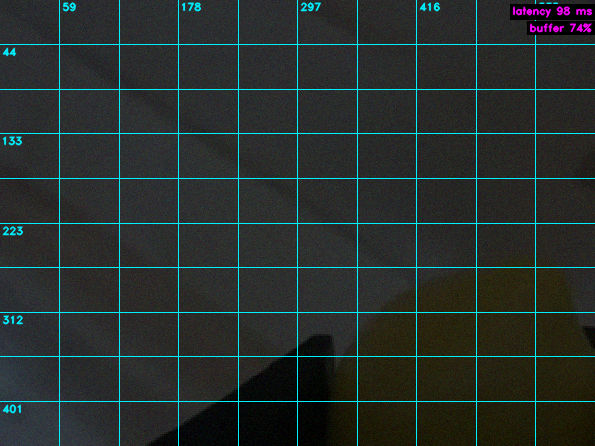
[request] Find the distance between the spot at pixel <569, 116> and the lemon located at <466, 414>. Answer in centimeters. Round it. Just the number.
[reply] 7
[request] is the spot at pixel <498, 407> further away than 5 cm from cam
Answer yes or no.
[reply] Yes.
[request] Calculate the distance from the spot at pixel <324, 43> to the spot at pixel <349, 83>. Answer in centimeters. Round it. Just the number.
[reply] 1
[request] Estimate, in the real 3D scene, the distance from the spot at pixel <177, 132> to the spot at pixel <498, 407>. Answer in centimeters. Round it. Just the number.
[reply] 12
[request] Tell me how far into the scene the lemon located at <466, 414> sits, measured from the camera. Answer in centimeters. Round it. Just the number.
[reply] 7
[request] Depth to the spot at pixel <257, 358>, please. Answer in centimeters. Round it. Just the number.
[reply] 18
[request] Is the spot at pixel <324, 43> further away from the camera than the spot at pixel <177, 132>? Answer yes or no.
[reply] No.
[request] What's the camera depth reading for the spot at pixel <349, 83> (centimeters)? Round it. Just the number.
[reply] 14
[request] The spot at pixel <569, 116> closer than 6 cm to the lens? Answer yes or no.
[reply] No.
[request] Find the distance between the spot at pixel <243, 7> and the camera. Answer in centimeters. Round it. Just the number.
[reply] 14
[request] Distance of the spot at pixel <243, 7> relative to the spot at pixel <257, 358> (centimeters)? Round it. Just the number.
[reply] 10
